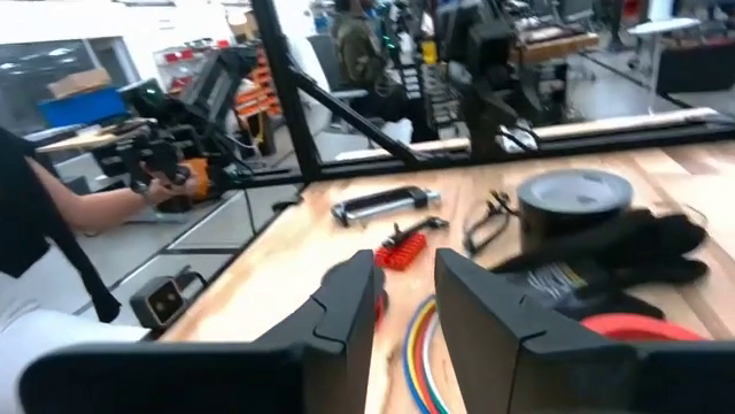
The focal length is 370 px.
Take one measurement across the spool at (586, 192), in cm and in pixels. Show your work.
Physical size ≈ 11.0 cm
Endpoints: (521, 217), (624, 179)
Size in pixels = √((624 - 521)² + (217 - 179)²) = 110 px
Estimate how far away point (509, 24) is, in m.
0.46
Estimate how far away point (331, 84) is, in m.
2.71
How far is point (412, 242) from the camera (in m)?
0.47
